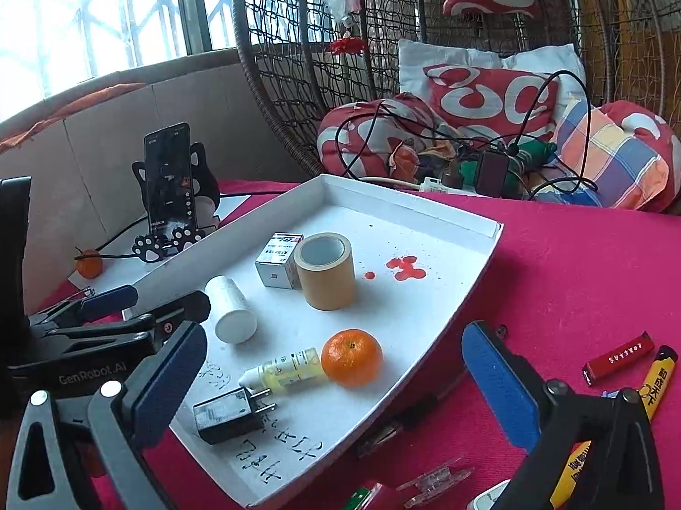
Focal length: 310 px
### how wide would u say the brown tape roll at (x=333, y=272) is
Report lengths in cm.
4.4 cm.

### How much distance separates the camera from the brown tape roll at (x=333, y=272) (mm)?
236 mm.

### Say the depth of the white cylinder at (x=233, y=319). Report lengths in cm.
22.6 cm.

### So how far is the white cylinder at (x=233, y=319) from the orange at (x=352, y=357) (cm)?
10.1 cm.

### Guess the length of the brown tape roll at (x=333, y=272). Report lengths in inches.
2.6 in.

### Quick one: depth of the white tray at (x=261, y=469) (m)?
0.145 m.

